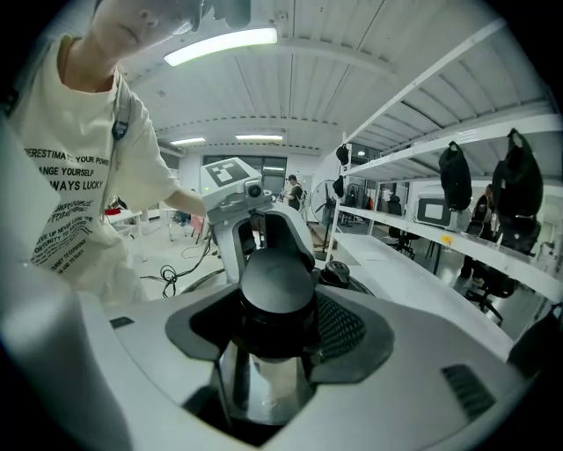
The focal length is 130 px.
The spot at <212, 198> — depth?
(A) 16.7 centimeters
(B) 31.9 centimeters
A

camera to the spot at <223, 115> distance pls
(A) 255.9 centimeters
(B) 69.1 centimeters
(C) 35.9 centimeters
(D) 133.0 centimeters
A

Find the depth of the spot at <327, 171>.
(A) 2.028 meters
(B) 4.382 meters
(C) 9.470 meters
B

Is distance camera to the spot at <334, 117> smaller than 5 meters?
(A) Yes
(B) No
A

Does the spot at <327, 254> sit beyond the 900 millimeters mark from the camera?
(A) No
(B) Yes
B

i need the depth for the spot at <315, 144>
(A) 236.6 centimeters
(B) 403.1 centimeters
B

